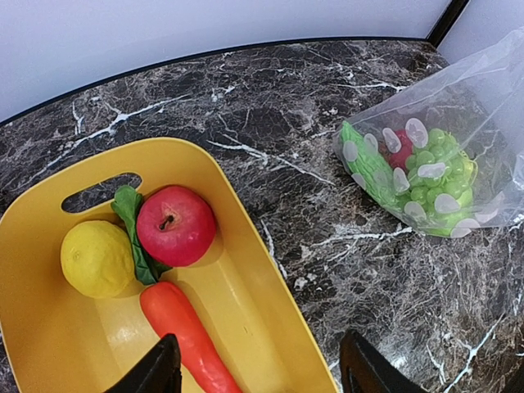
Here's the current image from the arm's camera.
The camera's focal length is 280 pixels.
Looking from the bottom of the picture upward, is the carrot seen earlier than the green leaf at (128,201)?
Yes
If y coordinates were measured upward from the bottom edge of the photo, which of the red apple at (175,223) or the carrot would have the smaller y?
The carrot
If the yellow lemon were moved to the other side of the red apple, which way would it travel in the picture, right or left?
Right
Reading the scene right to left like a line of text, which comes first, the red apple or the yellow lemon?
The red apple
